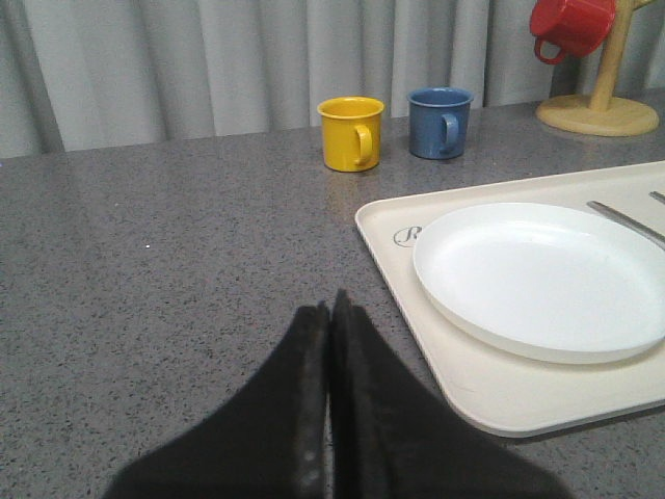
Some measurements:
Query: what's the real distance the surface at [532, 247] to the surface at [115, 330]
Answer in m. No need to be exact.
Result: 0.33 m
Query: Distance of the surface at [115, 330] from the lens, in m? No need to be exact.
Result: 0.36 m
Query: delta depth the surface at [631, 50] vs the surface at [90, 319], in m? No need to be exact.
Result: 0.41 m
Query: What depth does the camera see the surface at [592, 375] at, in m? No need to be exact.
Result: 0.31 m
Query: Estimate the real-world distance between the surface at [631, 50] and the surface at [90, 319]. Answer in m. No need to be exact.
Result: 0.83 m
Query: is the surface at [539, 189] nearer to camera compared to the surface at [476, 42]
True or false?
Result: true
